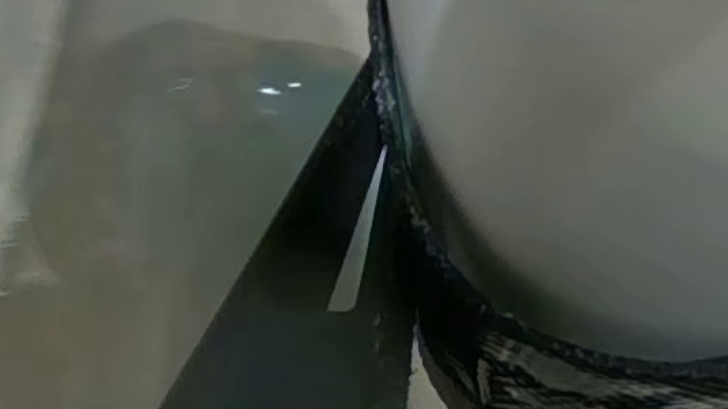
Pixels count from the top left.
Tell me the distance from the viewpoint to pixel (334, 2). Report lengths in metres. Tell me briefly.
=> Pixel (334, 2) appears at a camera distance of 0.252 metres.
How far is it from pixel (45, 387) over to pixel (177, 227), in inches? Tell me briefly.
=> Measured point to point, pixel (45, 387) and pixel (177, 227) are 1.9 inches apart.
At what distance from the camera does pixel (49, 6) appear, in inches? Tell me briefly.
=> The distance from the camera to pixel (49, 6) is 9.8 inches.
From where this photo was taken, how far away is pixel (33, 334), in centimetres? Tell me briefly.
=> The distance from the camera to pixel (33, 334) is 23.2 centimetres.
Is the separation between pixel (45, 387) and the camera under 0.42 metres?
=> Yes
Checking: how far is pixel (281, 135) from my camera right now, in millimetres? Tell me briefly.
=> In camera coordinates, pixel (281, 135) has a depth of 244 millimetres.
